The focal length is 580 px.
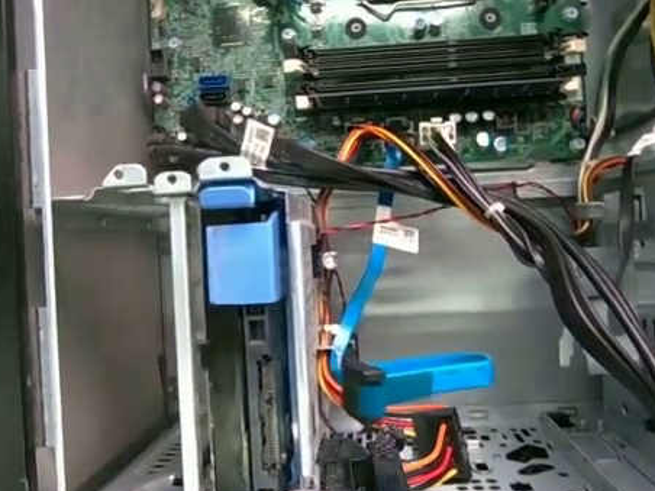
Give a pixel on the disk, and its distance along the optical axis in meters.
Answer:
(257, 391), 0.192 meters

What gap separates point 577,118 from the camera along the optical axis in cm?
30.3

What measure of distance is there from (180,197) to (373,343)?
0.605 feet

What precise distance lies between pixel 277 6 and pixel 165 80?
76 mm

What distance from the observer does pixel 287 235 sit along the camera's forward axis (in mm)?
197

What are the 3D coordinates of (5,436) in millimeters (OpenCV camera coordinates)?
(-100, 59, 176)

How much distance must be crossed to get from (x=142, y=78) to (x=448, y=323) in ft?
0.735

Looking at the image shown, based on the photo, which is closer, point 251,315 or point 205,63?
point 251,315

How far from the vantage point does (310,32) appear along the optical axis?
32.4 centimetres

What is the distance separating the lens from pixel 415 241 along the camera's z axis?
0.932 ft

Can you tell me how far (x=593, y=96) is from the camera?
1.040 ft

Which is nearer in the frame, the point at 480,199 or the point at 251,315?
the point at 251,315

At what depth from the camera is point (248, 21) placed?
326mm

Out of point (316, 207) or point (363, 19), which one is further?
point (363, 19)

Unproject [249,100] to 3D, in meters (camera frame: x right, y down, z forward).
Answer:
(-0.044, -0.083, 0.326)

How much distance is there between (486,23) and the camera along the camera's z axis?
0.316 meters

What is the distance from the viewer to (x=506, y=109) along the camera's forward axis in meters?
0.310

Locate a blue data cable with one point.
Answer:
[420,375]

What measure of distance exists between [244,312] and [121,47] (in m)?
0.179
